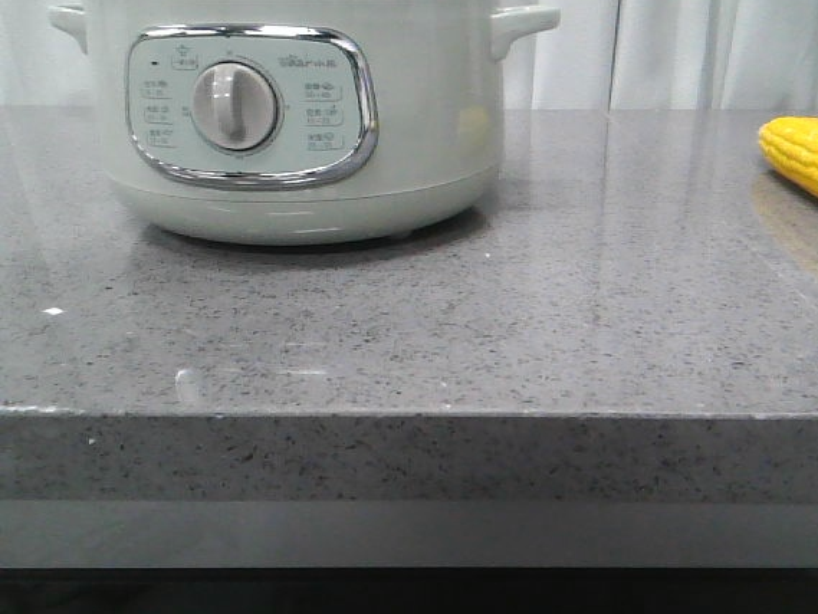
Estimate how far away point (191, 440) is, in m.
0.255
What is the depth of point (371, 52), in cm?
33.7
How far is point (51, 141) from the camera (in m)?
0.854
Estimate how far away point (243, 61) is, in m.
0.322
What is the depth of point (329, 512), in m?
0.291
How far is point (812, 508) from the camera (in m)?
0.291
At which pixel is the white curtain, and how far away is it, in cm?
(624, 35), 80.0 cm
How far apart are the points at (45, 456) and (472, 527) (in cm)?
16.5
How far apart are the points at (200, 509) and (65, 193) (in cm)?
73.3
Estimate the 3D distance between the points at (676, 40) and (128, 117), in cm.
65.5
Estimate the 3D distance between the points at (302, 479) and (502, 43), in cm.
26.4
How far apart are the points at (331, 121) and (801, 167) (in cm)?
31.3
